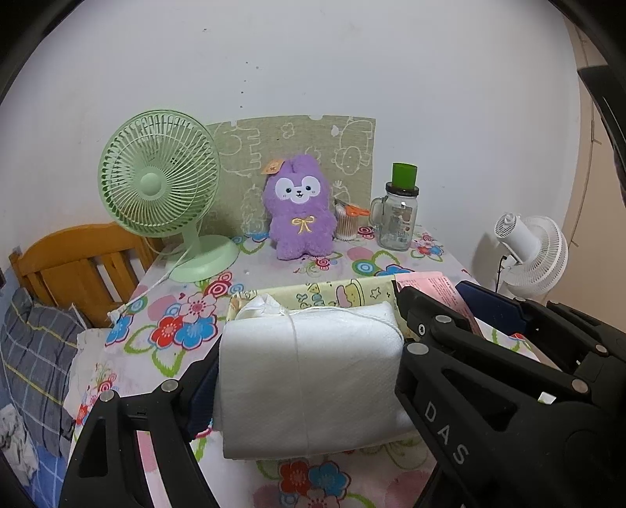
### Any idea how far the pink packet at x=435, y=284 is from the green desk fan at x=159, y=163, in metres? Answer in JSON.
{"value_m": 0.366}

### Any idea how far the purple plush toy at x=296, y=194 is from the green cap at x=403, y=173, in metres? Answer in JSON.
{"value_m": 0.217}

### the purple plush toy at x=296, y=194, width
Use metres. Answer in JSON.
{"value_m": 0.122}

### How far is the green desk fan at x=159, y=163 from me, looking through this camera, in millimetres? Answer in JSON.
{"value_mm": 265}

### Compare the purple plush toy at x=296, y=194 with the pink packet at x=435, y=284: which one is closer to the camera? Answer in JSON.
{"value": "pink packet"}

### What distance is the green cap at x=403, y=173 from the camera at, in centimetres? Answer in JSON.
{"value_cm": 42.7}

